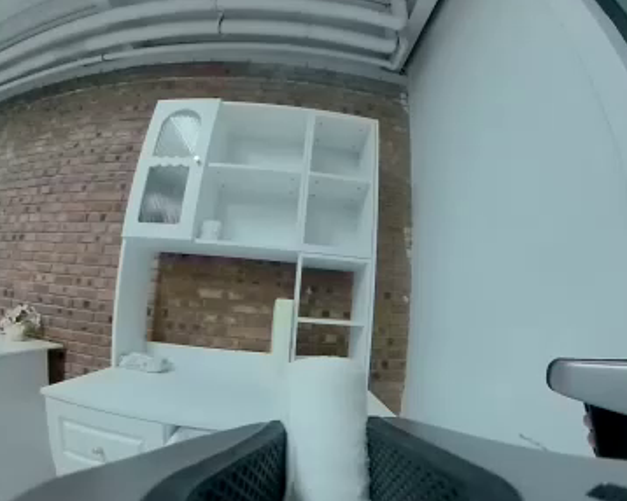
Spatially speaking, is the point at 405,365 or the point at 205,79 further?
the point at 205,79

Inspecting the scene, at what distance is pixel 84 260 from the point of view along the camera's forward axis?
3.727 ft

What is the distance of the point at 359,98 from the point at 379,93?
5.95 inches

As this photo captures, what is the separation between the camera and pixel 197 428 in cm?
50.4

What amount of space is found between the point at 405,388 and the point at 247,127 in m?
1.508

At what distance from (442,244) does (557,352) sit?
68.6 cm

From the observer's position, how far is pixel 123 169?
49.78 inches

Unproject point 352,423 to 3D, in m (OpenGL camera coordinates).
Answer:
(0.016, -0.070, -0.092)

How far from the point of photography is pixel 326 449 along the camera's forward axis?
87mm

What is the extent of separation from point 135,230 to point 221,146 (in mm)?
534

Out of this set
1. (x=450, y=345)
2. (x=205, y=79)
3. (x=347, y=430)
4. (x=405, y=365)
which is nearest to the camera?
(x=347, y=430)

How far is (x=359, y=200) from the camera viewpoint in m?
1.245

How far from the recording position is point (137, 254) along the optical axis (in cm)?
99.7

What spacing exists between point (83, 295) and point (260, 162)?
3.703ft

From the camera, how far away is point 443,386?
0.918 metres

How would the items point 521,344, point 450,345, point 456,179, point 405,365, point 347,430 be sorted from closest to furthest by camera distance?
point 347,430, point 521,344, point 450,345, point 456,179, point 405,365

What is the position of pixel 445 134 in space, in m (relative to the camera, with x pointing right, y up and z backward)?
(0.622, 0.575, -1.173)

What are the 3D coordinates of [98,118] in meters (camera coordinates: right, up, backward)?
(-1.277, 0.850, -1.309)

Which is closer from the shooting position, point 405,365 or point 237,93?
point 405,365

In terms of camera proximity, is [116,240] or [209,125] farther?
[116,240]

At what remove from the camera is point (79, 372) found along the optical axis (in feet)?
3.297

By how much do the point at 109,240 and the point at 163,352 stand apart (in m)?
0.652

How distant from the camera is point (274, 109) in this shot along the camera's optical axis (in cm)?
110.5
